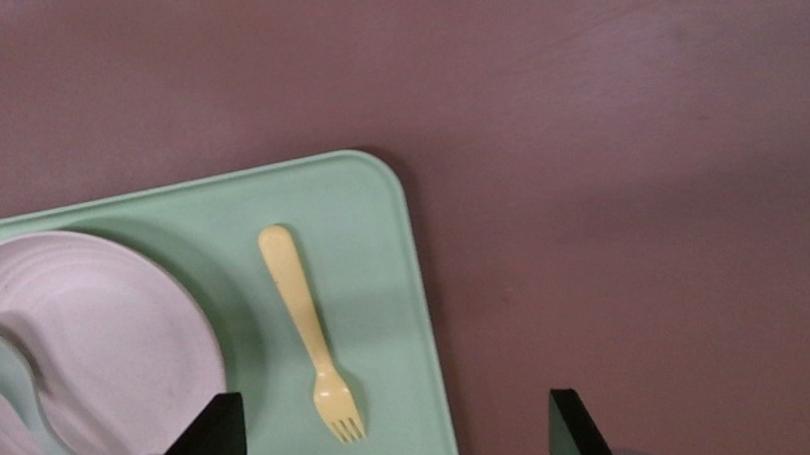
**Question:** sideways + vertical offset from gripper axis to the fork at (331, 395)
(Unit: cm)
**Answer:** 5.4 cm left and 8.4 cm down.

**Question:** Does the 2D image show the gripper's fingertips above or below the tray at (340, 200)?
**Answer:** Below.

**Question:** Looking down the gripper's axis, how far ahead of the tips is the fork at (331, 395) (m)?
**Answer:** 0.171 m.

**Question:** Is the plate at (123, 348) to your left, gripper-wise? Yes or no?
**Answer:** Yes.

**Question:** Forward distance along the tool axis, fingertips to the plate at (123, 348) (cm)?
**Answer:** 17.7 cm.

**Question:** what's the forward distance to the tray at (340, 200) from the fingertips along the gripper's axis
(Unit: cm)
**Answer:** 16.4 cm.

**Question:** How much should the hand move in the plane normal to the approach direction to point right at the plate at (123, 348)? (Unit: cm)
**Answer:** 19.4 cm left and 5.4 cm down.

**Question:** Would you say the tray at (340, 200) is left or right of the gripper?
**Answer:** Left.

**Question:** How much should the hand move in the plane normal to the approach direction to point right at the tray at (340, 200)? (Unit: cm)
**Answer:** 4.4 cm left and 4.7 cm up.

